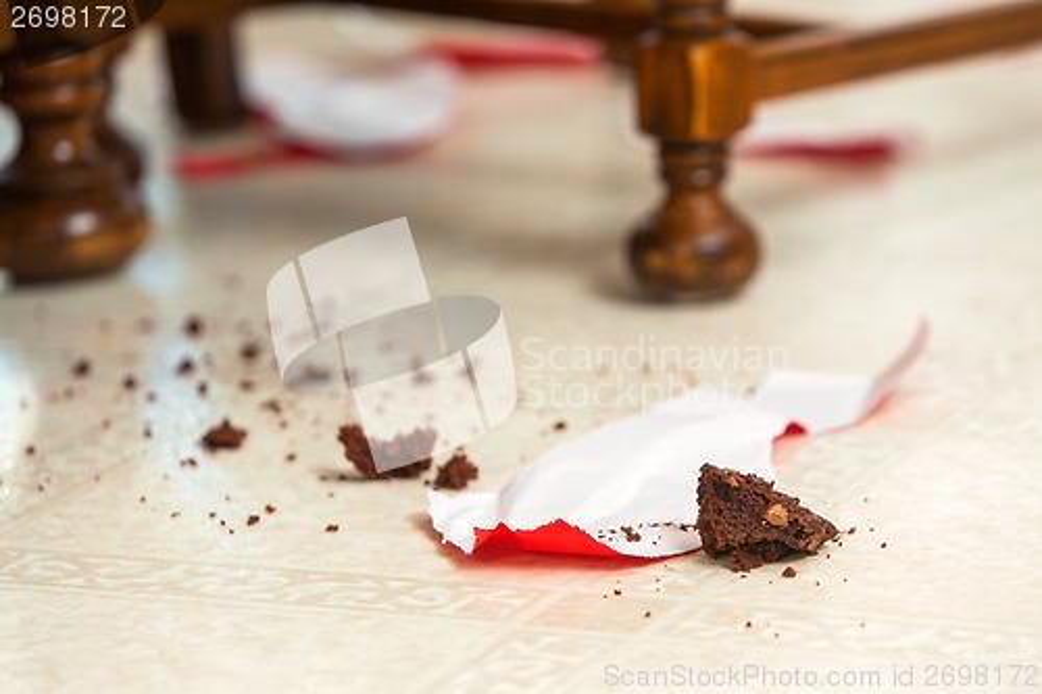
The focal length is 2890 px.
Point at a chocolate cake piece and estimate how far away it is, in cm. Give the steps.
Position in the image: (755, 519)
Edge pixels: (699, 501), (834, 538)
Size in the image = sqrt((834 - 699)^2 + (538 - 501)^2) = 140 px
Actual size ≈ 4.0 cm
Distance from the camera = focal length * actual size / size in the image = 2890 * 4.0 / 140 = 82.6 cm
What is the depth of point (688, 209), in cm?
106.9
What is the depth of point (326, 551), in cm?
84.3
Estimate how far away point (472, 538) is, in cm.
83.5
